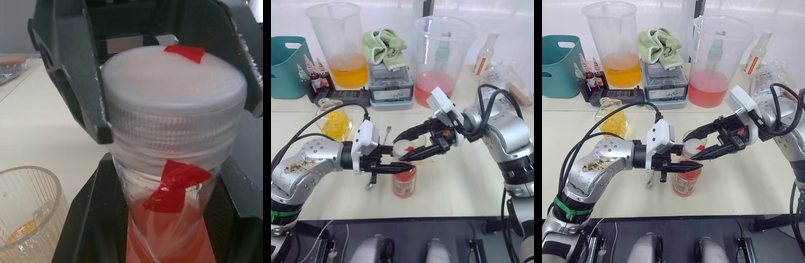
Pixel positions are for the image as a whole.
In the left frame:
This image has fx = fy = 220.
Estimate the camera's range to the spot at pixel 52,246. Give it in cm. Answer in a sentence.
The spot at pixel 52,246 sits 15 cm from the camera.
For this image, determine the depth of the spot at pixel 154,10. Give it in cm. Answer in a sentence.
Relative to the camera, the spot at pixel 154,10 sits at a depth of 9 cm.
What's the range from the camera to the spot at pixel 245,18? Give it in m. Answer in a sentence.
The depth of the spot at pixel 245,18 is 0.06 m.
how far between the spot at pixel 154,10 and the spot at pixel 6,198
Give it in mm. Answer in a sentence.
distance from the spot at pixel 154,10 to the spot at pixel 6,198 is roughly 173 mm
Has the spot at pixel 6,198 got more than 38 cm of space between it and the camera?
No.
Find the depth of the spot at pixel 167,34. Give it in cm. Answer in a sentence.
The camera is separated from the spot at pixel 167,34 by 10 cm.
